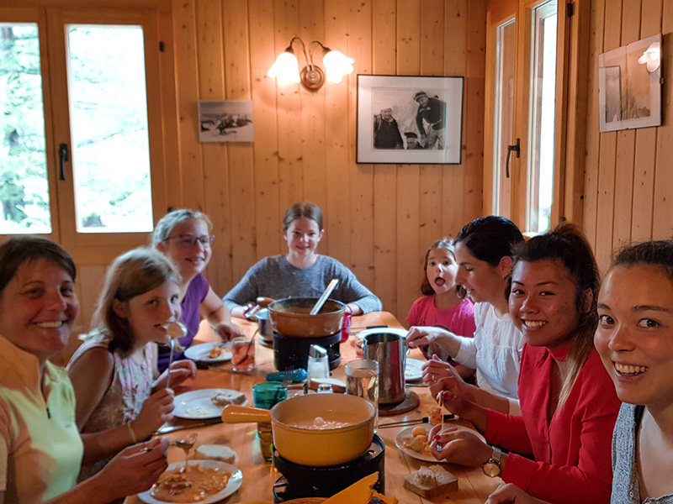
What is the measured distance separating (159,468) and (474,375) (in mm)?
1482

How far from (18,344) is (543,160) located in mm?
2718

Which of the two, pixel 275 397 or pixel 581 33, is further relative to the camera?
pixel 581 33

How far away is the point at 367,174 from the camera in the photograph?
3820 millimetres

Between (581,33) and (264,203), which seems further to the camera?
(264,203)

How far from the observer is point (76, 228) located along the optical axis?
3674 mm

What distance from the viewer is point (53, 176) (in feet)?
11.9

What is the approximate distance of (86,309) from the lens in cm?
374

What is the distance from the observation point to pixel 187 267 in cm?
256

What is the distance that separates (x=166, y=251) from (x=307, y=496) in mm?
1799

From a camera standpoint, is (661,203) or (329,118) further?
(329,118)

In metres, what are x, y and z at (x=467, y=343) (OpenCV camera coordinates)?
(0.50, 0.35, 2.22)

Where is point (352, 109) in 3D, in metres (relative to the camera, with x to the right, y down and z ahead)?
(0.11, -0.92, 3.75)

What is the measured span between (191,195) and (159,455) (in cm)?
270

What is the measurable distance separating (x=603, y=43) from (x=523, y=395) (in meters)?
1.81

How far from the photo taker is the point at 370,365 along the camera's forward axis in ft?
4.80

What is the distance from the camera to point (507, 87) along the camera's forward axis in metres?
3.59

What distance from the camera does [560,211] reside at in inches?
113

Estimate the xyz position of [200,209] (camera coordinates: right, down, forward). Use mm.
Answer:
(-872, -273, 3732)

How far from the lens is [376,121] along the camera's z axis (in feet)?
12.3

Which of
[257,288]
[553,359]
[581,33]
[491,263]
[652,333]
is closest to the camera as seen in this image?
[652,333]

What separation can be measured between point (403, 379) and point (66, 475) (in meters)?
0.87

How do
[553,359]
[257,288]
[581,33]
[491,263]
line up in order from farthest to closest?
[257,288] → [581,33] → [491,263] → [553,359]
